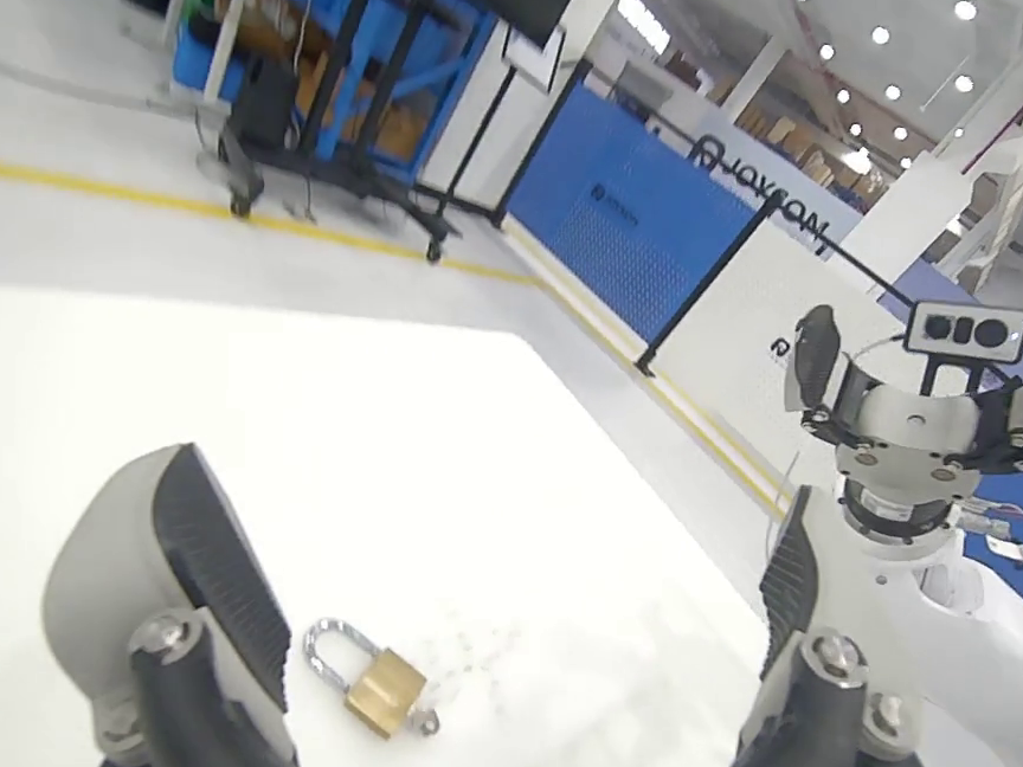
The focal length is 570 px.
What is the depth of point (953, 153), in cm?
460.1
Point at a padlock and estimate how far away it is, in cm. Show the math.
Position in the image: (383, 697)
Endpoints: (312, 625), (432, 734)
Span in the image = √((432 − 312)² + (734 − 625)²) = 162 px
True span ≈ 9.8 cm
Depth = focal length × true span / span in the image = 570 × 9.8 / 162 = 34.5 cm
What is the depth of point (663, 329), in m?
3.22
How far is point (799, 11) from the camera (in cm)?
531.7
